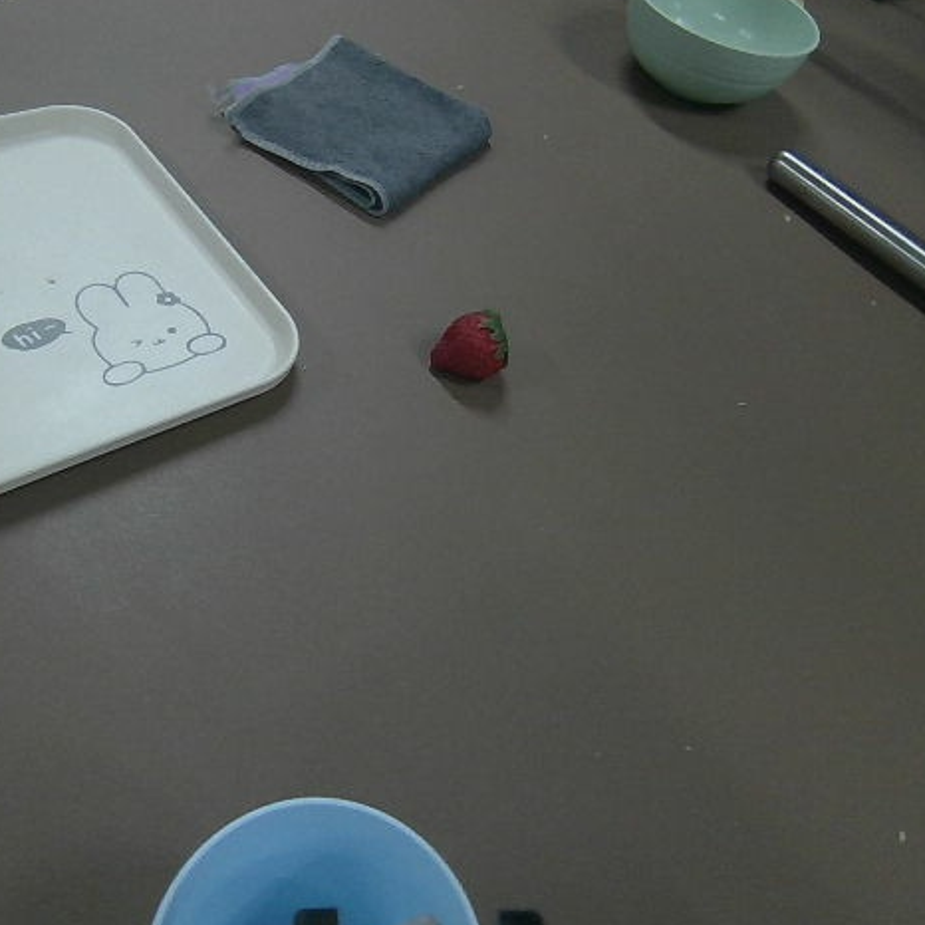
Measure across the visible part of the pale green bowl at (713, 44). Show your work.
Physical size ≈ 12.2 cm
Edges: (632, 46), (816, 46)
Size in pixels = 816 - 632 = 184 px
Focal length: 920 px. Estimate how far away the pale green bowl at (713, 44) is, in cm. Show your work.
Depth = focal length * physical size / size in pixels = 920 * 12.2 / 184 = 61.0 cm
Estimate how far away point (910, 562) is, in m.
0.422
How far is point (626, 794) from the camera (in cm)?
32.9
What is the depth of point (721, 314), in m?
0.511
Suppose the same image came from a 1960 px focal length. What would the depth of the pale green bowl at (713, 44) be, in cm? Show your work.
Depth = focal length * physical size / size in pixels = 1960 * 12.2 / 184 = 130.0 cm
